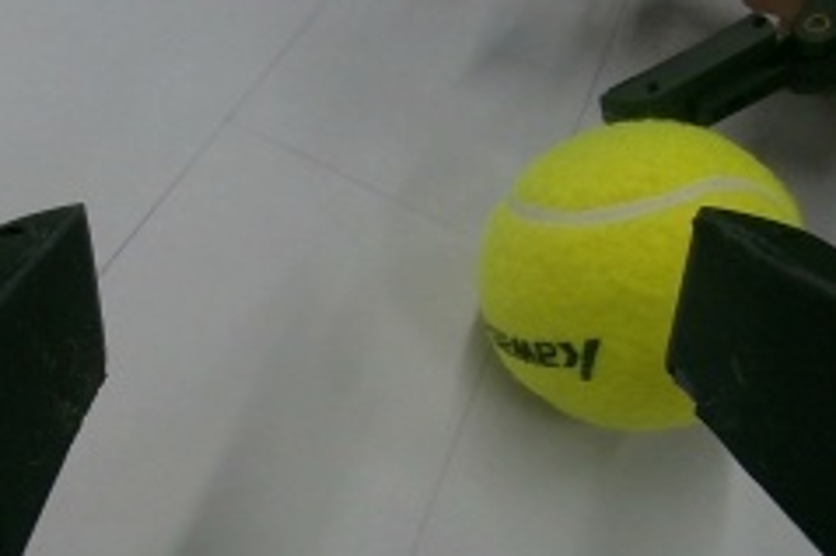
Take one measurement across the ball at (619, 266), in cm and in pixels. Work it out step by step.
Physical span ≈ 6.2 cm
Endpoints: (547, 400), (695, 127)
Span in pixels = √((695 - 547)² + (400 - 127)²) = 311 px
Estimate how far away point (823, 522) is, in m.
0.08
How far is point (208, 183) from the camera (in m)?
0.20
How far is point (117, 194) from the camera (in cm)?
19.4
